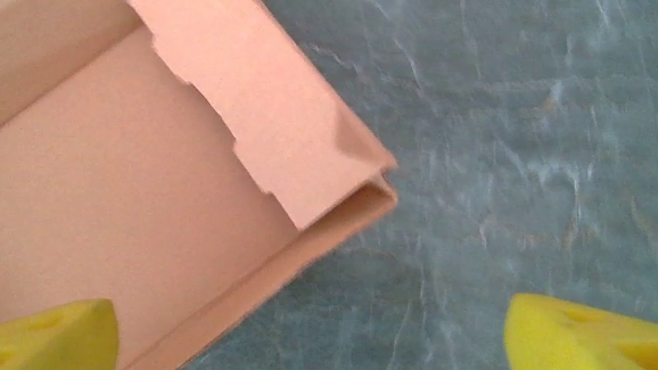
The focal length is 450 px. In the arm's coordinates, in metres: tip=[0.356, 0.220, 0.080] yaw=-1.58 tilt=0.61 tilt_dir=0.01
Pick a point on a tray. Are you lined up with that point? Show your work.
Tray: pixel (110, 221)
Where the gripper would land if it went straight down: (312, 276)
Offset right in the image ≈ -0.071 m
Offset up in the image ≈ 0.019 m
Image right, in the arm's axes = (cos(yaw), sin(yaw)) = (cos(-1.58), sin(-1.58)) = (-0.009, -1.000)
Image up, in the arm's axes = (-sin(yaw), cos(yaw)) = (1.000, -0.009)
Move = offset right * image right + offset up * image up = -0.071 * (-0.009, -1.000) + 0.019 * (1.000, -0.009) = (0.020, 0.071) m
New position = tip + move = (0.356, 0.220) + (0.020, 0.071) = (0.376, 0.291) m
Length of the move = sqrt(0.020^2 + 0.071^2) = 0.074 m
Lined up (within 0.02 m)? 0.074 >= 0.02, so no
